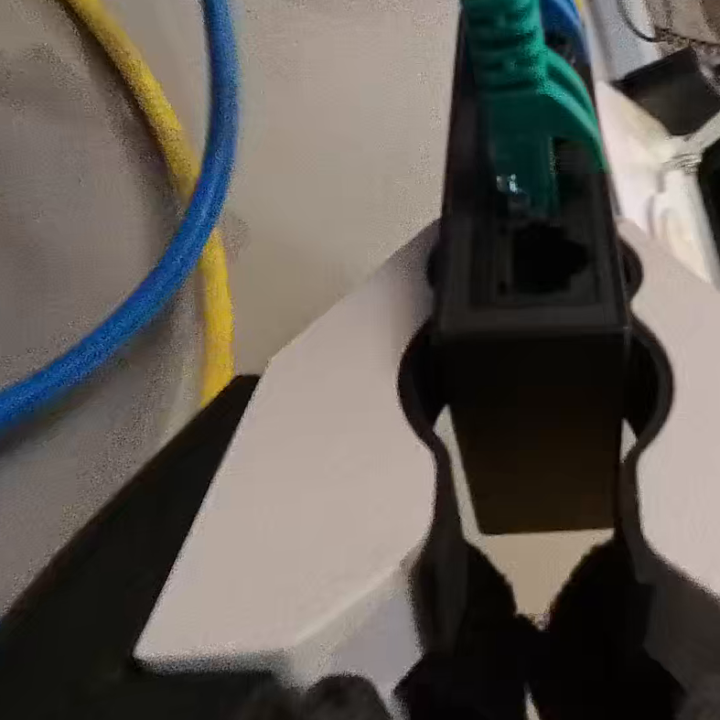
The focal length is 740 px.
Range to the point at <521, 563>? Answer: It's roughly 259mm from the lens.
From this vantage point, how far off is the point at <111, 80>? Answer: Around 182mm.
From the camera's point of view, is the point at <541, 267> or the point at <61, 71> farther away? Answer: The point at <61, 71> is farther.
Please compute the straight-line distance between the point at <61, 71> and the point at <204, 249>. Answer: That's roughly 46mm.
